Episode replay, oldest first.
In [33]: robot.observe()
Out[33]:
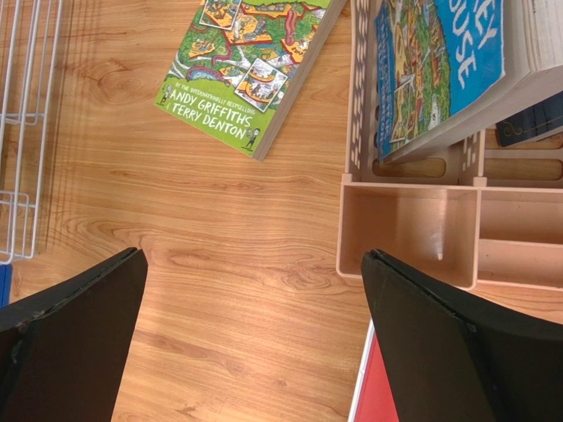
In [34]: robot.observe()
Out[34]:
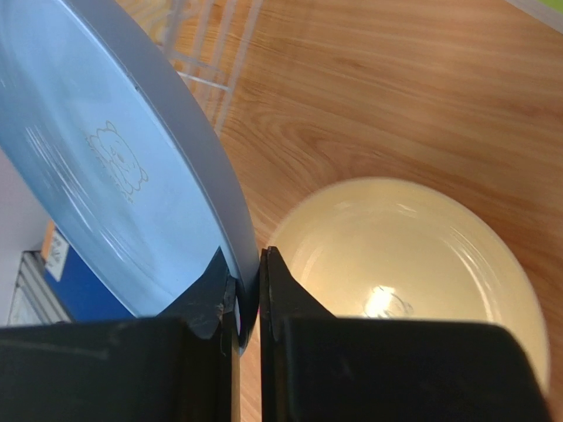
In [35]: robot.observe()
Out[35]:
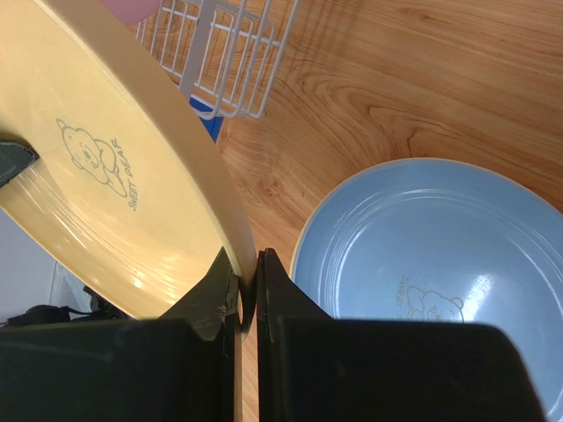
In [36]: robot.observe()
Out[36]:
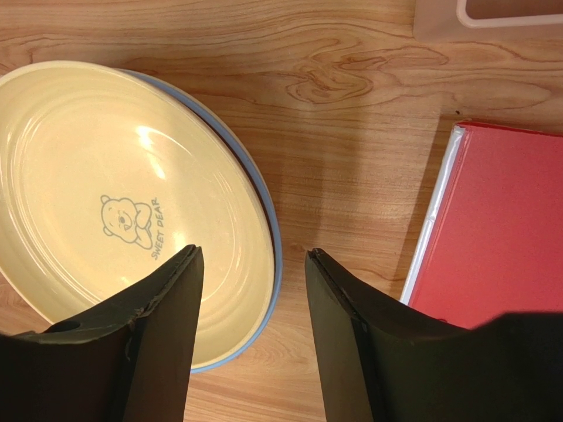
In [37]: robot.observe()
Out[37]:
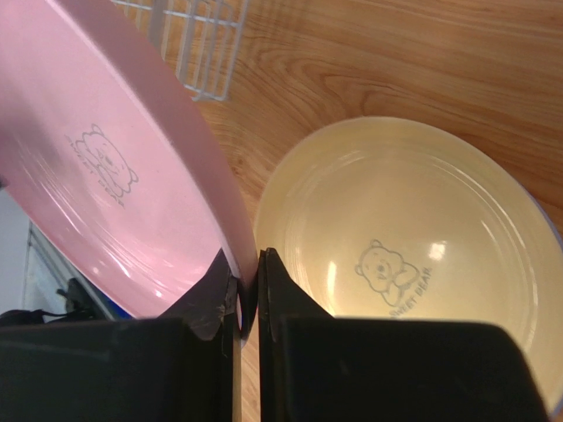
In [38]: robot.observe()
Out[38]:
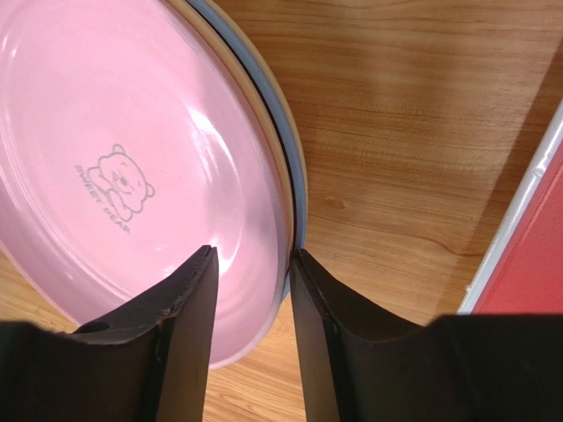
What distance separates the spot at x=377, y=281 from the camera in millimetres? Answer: 201 millimeters
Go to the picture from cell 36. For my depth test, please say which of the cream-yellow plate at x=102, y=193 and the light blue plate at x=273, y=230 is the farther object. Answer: the cream-yellow plate
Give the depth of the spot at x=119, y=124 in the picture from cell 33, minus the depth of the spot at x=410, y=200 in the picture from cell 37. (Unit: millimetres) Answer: 174 millimeters
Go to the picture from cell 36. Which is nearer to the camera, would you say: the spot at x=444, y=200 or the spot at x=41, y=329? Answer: the spot at x=444, y=200
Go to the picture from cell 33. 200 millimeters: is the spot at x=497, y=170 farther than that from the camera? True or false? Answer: true
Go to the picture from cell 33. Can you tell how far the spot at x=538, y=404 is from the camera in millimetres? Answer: 63 millimeters
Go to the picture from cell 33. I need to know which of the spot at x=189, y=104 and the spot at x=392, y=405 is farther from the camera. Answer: the spot at x=189, y=104
